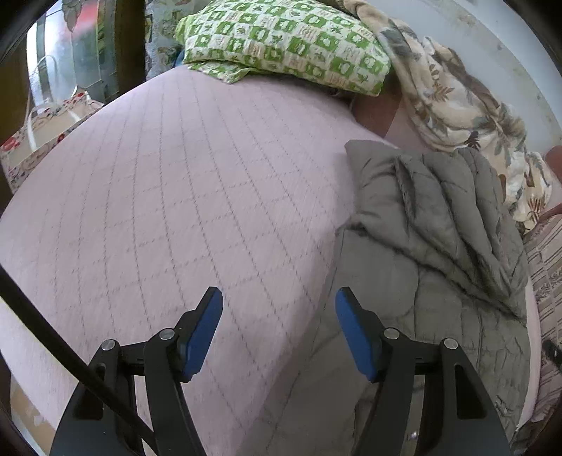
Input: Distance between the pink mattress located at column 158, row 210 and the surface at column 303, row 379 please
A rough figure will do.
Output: approximately 203 millimeters
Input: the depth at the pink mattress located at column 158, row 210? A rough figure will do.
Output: approximately 198 millimeters
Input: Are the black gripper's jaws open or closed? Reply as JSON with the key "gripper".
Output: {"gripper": "open"}
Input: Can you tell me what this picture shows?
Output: A black gripper reaches over a pale pink bed with a dark grey cloth item on it, a green and white patterned pillow at the far end and a floral or camouflage-like fabric beside it.
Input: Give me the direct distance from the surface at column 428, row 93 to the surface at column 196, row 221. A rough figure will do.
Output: approximately 546 millimeters
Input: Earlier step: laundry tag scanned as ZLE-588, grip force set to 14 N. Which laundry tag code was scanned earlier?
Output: ZLE-588
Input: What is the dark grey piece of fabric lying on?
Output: It is lying on a pale pink bed-like surface.
